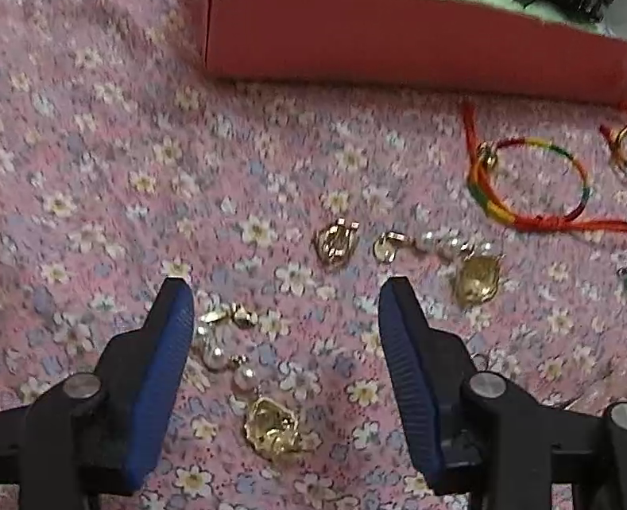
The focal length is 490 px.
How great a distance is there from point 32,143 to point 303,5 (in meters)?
0.104

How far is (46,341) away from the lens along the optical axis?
12.1cm

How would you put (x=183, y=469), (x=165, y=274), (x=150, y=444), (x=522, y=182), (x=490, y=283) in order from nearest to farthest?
(x=150, y=444)
(x=183, y=469)
(x=165, y=274)
(x=490, y=283)
(x=522, y=182)

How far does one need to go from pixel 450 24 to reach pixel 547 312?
0.358 feet

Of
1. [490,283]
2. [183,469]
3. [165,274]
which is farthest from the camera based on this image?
[490,283]

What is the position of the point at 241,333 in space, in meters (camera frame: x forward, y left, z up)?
(0.141, 0.021, -0.023)

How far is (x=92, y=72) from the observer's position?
163mm

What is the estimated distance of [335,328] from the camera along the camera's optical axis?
0.147 meters

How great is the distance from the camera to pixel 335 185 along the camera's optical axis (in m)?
0.168

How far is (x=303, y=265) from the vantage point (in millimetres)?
154

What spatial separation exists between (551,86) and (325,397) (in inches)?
6.69

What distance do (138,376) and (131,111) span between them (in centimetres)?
11.2

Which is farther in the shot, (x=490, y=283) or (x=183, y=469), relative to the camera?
(x=490, y=283)

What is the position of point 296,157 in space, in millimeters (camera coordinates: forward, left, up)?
(169, 6, 34)

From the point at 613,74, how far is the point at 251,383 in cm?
21.2

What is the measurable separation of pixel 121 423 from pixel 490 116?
7.32 inches

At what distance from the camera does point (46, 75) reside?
157 millimetres

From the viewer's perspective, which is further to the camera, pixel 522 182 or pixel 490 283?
pixel 522 182

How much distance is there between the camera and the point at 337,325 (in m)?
0.148

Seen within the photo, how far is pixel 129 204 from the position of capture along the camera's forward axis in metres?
0.147

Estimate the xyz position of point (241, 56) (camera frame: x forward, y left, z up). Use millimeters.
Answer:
(162, 25, 70)

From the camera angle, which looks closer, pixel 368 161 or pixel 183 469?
pixel 183 469

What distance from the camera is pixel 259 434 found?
0.421ft
